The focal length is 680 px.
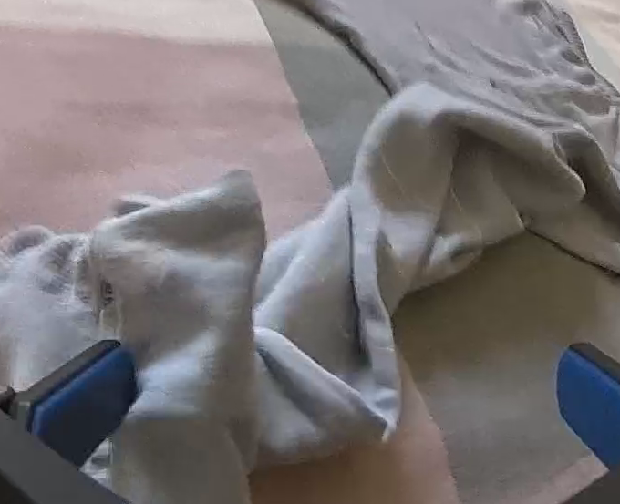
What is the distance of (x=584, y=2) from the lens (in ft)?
2.104

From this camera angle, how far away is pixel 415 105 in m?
0.273

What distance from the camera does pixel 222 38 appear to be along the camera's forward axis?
305mm

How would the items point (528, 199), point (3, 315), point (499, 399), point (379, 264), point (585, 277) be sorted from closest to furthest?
point (3, 315)
point (379, 264)
point (499, 399)
point (528, 199)
point (585, 277)

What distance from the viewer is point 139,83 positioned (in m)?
0.265

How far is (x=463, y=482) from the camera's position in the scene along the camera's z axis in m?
0.246

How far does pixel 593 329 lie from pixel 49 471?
32.2cm

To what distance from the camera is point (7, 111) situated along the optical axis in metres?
0.224

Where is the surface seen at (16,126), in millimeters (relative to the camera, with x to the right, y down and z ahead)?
(-104, -43, 223)

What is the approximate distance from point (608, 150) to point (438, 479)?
0.969 ft

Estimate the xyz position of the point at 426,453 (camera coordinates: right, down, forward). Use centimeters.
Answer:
(4.2, 7.5, 24.4)

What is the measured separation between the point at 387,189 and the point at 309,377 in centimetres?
9.8

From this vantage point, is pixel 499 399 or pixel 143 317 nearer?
pixel 143 317

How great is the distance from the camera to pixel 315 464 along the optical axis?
0.218m

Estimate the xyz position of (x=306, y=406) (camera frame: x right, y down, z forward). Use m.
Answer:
(-0.001, 0.044, 0.191)

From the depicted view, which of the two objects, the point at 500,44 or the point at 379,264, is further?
the point at 500,44

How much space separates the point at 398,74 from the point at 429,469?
20.7cm

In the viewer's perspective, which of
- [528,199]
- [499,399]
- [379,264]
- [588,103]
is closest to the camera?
[379,264]

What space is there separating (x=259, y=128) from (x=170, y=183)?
0.193 ft

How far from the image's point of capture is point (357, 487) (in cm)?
22.1

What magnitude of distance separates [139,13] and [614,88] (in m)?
0.433

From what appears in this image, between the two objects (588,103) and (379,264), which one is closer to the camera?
(379,264)

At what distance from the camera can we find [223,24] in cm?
31.2
